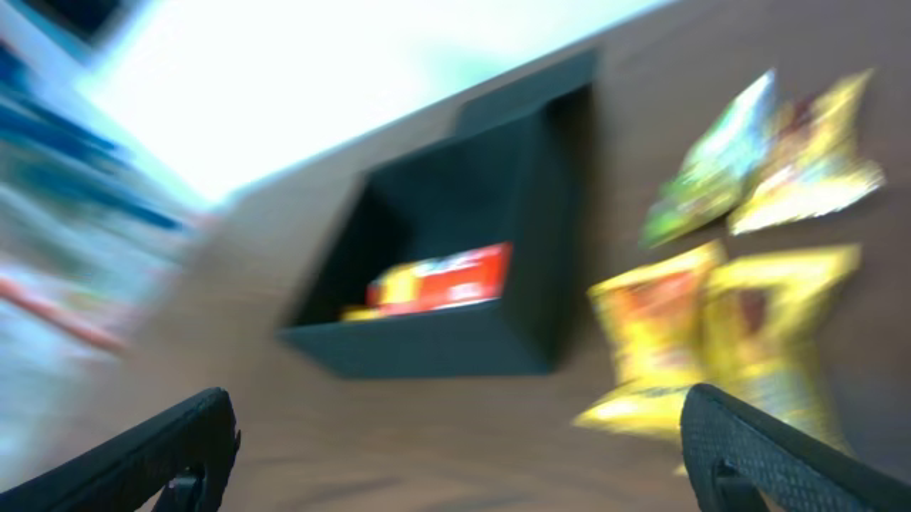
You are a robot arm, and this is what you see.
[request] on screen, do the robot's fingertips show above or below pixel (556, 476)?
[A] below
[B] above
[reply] B
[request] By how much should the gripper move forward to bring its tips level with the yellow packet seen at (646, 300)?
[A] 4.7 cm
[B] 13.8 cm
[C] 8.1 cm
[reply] B
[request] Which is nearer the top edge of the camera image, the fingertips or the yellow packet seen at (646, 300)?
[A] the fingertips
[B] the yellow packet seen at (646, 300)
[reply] B
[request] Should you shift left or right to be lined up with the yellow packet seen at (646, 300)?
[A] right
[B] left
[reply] A
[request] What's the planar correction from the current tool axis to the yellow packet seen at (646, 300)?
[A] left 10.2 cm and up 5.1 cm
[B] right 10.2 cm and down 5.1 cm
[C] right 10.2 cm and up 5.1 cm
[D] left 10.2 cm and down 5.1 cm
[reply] B
